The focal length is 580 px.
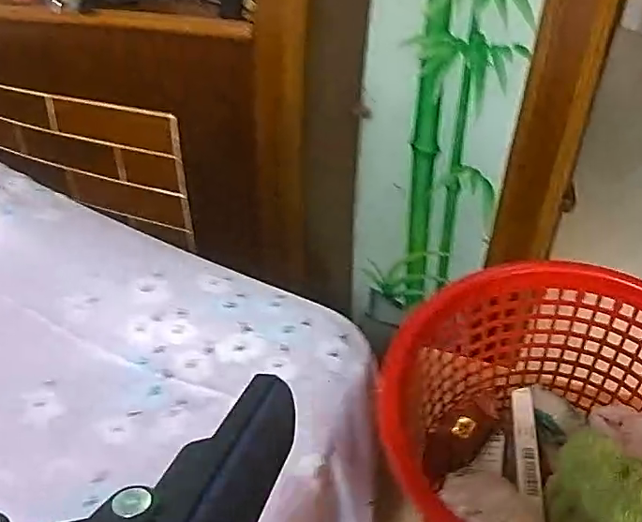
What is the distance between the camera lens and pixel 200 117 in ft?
1.932

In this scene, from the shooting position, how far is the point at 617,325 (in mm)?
336

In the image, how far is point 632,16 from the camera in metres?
3.157

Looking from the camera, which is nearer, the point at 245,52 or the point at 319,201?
the point at 245,52

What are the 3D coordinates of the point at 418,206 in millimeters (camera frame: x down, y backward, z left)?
(-67, -701, -120)

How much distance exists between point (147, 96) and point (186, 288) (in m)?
0.318

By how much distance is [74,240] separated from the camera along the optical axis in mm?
403

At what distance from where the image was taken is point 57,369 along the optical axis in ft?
1.054

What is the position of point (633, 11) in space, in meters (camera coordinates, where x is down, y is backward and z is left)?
(-1.671, -3.137, -1.981)

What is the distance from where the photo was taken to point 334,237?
0.724 m

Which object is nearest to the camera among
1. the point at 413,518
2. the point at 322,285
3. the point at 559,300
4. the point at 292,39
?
the point at 559,300

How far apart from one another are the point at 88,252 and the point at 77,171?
0.378m

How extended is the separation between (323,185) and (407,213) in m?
0.129

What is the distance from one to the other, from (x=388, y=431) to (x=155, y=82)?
1.527 ft

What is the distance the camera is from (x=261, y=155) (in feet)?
1.914

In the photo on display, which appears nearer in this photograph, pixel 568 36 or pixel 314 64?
pixel 568 36

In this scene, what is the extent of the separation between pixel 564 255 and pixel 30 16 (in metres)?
1.461

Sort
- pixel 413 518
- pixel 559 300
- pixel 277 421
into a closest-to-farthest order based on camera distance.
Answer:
pixel 277 421
pixel 559 300
pixel 413 518

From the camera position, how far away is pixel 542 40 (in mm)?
373

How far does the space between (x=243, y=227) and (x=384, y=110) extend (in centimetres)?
21.0

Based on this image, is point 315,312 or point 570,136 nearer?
point 315,312

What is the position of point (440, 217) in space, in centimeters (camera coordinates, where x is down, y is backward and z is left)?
(-5.3, -69.5, -14.7)

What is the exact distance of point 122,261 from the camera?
1.272 ft
